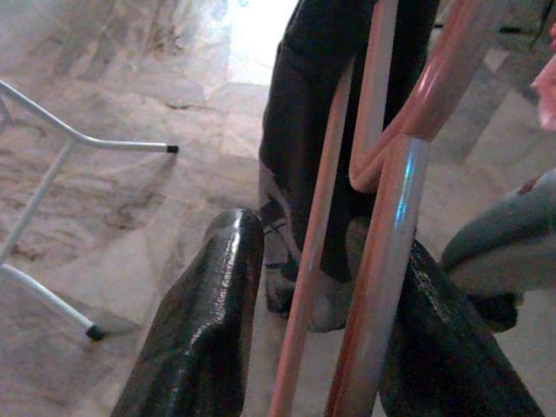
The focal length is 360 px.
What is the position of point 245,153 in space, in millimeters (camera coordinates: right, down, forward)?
(-98, -147, 955)

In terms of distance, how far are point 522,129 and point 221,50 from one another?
927mm

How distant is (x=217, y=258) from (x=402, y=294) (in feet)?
0.118

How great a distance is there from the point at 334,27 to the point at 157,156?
0.910 meters

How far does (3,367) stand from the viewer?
2.428ft

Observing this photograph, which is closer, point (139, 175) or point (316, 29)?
point (316, 29)

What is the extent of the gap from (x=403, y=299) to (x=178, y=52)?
4.235 feet

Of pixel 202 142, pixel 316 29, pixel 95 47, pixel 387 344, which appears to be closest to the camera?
pixel 387 344

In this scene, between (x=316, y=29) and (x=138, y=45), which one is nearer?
(x=316, y=29)

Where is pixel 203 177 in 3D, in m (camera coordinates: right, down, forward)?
(-0.205, -0.079, 0.925)

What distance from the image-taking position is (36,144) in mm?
1016

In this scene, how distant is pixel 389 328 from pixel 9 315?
3.248ft

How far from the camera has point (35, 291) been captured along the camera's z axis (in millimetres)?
726

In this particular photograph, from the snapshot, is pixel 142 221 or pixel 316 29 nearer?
pixel 316 29

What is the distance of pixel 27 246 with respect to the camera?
0.870 meters

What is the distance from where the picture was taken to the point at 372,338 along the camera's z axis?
61 mm

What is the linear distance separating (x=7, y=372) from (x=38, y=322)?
0.340ft

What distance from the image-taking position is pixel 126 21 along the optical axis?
50.68 inches

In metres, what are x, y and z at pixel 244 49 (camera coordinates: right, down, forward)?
(-0.123, -0.524, 1.161)

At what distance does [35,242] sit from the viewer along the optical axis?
0.872 meters

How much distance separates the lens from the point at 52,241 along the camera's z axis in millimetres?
870

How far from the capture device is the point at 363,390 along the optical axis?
6.0cm

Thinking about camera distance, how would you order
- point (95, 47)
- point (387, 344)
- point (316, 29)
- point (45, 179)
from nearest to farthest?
point (387, 344) < point (316, 29) < point (45, 179) < point (95, 47)
